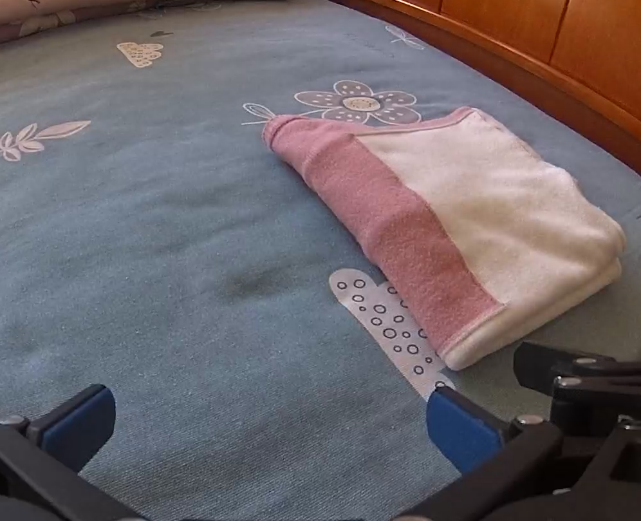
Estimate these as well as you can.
**Question:** Roughly how far is pixel (529, 63) from pixel (582, 227) in the actual scene?
Options: 281 millimetres | 438 millimetres | 683 millimetres
**Answer:** 438 millimetres

**Question:** How far is pixel (54, 96) from where the picture was taken?
Options: 1000 millimetres | 1805 millimetres | 554 millimetres
**Answer:** 554 millimetres

**Question:** Okay, how far behind pixel (383, 482) does pixel (153, 11) sit?
Options: 2696 millimetres | 5579 millimetres | 1302 millimetres | 629 millimetres
**Answer:** 629 millimetres

**Question:** Please give distance of pixel (383, 482) from pixel (390, 98).
Options: 192 millimetres | 515 millimetres | 117 millimetres | 314 millimetres
**Answer:** 515 millimetres

**Question:** If you measured from the camera, would pixel (529, 63) or pixel (371, 489) be closer?
Options: pixel (371, 489) | pixel (529, 63)
**Answer:** pixel (371, 489)

**Question:** Does pixel (390, 98) appear deeper in the image than pixel (582, 227)?
Options: No | Yes
**Answer:** Yes

**Question:** How far is it from pixel (371, 489) over to pixel (153, 11)?
Options: 537 millimetres | 1830 millimetres | 991 millimetres
**Answer:** 991 millimetres

